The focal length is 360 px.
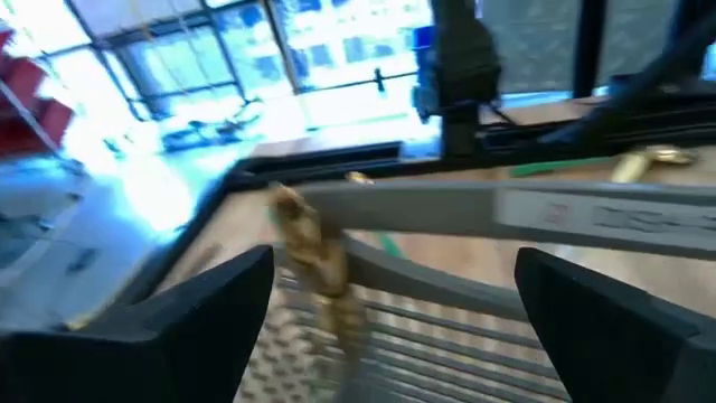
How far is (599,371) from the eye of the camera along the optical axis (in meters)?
0.074

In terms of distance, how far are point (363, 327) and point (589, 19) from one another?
143.0 centimetres

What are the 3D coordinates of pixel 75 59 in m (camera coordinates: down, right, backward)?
(-1.302, -2.563, -3.209)

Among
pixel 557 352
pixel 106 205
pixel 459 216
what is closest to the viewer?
pixel 557 352

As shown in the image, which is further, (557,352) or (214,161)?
(214,161)

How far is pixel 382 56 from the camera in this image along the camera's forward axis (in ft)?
9.981

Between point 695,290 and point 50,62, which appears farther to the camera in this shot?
point 50,62

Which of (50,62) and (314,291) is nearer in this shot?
(314,291)

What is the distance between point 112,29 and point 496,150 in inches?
147.47

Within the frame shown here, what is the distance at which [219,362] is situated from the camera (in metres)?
0.074

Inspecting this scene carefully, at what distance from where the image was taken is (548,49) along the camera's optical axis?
204.5 centimetres

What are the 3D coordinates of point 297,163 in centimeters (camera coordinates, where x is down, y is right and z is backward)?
(-6.6, -10.3, -58.1)

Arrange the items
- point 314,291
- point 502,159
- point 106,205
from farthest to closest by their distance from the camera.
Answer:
1. point 106,205
2. point 502,159
3. point 314,291

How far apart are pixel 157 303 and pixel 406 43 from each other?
3210mm

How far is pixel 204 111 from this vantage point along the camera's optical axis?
11.187 feet

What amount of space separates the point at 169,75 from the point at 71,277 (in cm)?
208.0

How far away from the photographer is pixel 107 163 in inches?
128.20

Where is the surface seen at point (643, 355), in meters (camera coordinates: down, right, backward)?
(0.027, 0.050, -0.063)

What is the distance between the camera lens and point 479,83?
0.408 metres

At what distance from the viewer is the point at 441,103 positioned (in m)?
0.426

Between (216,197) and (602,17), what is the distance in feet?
4.365

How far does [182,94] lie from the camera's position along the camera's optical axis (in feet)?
10.949

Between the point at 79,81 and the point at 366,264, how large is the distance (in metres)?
4.266
